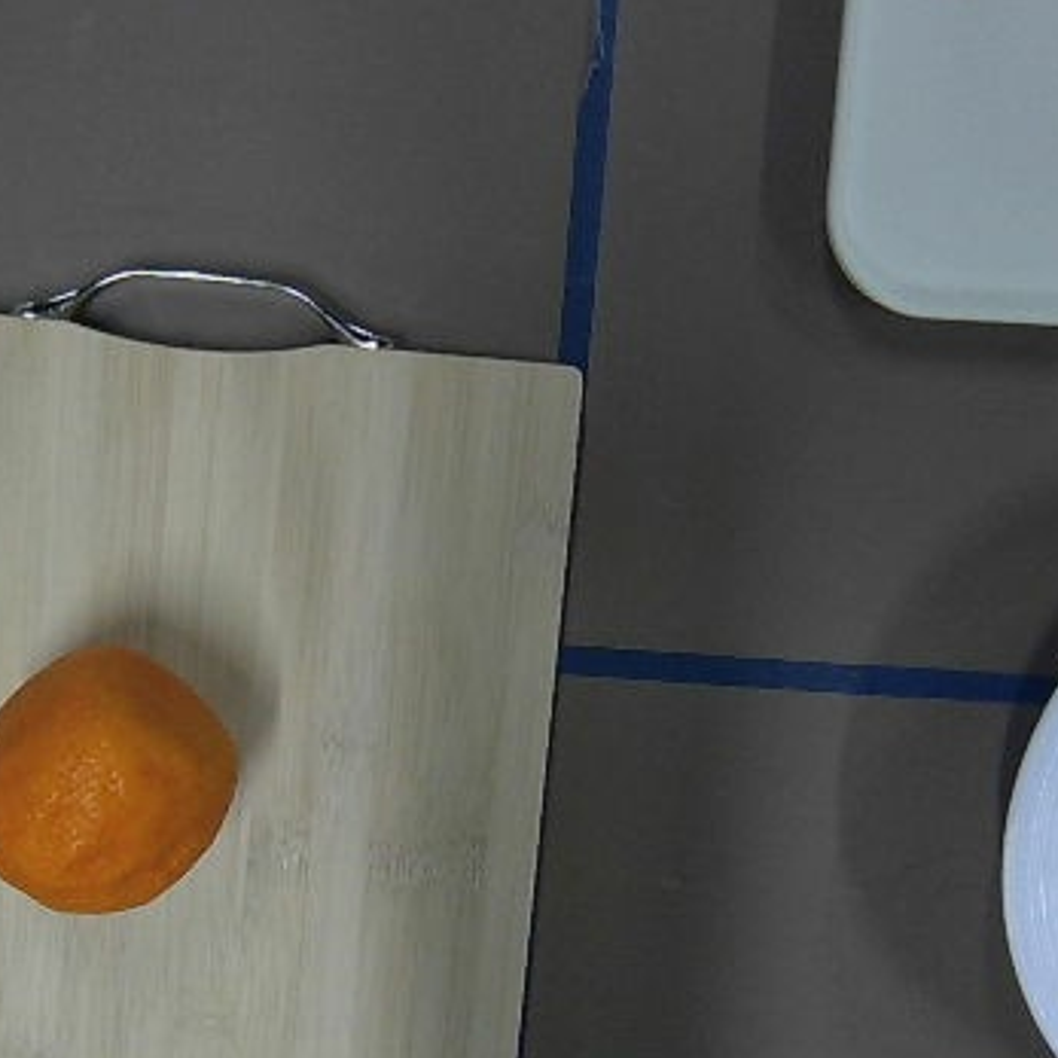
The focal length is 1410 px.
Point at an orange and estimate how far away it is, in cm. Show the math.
Position in the image: (105, 766)
Endpoints: (3, 878), (193, 689)
Size in pixels = √((193 - 3)² + (878 - 689)²) = 268 px
Actual size ≈ 7.7 cm
Depth = focal length × actual size / size in pixels = 1410 × 7.7 / 268 = 40.5 cm
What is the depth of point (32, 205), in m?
0.444
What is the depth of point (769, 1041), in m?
0.484
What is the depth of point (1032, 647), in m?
0.469
